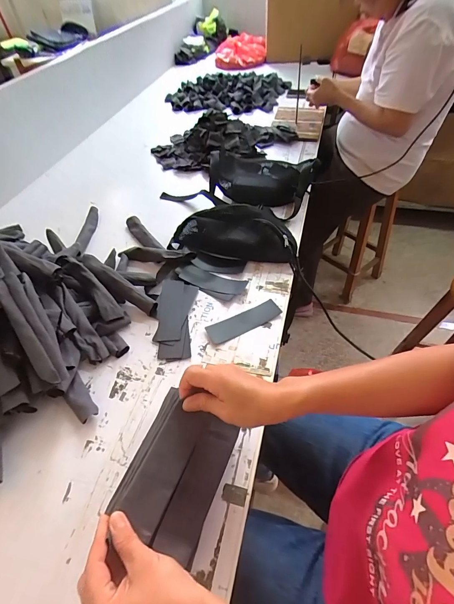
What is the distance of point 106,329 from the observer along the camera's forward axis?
0.616 meters

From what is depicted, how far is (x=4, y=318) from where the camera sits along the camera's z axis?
482 mm

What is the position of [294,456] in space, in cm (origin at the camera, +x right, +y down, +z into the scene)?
(11.3, 26.0, 54.7)

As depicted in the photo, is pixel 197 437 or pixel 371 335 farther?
pixel 371 335

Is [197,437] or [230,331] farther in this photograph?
[230,331]

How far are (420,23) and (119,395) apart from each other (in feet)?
3.610

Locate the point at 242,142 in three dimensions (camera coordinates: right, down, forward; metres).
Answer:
(0.047, -0.497, 1.017)

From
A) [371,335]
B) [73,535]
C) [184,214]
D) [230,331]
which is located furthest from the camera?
[371,335]

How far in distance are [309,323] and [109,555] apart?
54.54 inches

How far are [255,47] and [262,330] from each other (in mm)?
1669

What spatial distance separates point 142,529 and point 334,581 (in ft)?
0.746

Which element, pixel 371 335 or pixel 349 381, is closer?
pixel 349 381

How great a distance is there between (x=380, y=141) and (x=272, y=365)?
2.952 feet

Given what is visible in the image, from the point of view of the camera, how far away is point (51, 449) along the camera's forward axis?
493 mm

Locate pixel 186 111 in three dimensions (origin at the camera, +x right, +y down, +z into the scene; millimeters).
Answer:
(-166, -787, 1349)

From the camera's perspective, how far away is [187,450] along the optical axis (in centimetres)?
39.5

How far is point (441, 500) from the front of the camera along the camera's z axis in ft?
0.772

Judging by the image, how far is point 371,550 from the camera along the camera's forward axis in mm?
293

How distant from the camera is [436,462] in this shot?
0.259 m

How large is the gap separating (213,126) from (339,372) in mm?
924

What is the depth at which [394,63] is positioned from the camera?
34.40 inches

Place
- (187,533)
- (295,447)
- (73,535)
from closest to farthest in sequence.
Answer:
(187,533) → (73,535) → (295,447)

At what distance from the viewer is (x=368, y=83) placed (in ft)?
3.387
